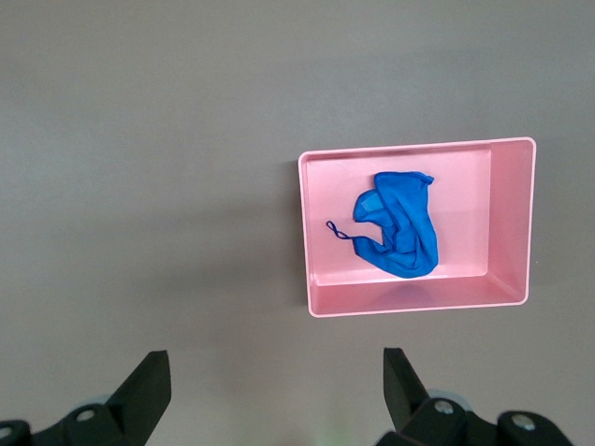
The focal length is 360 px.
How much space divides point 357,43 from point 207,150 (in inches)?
11.35

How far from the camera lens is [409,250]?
0.586m

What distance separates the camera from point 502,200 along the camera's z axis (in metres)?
0.557

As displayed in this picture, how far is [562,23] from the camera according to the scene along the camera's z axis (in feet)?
1.765

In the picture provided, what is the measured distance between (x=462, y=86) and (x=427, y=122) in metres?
0.075

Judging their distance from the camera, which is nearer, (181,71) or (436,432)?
(436,432)

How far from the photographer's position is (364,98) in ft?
1.861

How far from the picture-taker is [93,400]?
68.5 centimetres

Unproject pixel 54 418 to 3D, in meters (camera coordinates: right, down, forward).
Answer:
(-0.467, 0.377, 0.694)

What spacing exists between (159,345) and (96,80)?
462mm

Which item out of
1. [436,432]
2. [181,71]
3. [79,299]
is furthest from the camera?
[79,299]

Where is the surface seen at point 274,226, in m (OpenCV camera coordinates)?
(-0.038, 0.006, 0.611)

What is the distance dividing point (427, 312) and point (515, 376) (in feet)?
0.695

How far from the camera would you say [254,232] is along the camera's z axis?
613mm

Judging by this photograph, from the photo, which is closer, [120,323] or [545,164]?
[545,164]

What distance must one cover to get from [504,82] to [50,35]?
2.332 ft

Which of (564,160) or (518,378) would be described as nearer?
(564,160)

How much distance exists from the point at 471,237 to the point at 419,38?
0.330m

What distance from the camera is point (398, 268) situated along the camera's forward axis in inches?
23.32

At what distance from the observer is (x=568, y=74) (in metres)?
0.551

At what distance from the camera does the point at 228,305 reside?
0.640 metres

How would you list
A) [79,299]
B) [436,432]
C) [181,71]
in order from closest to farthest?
[436,432], [181,71], [79,299]

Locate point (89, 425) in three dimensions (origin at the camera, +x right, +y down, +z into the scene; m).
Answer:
(-0.057, 0.056, 0.099)
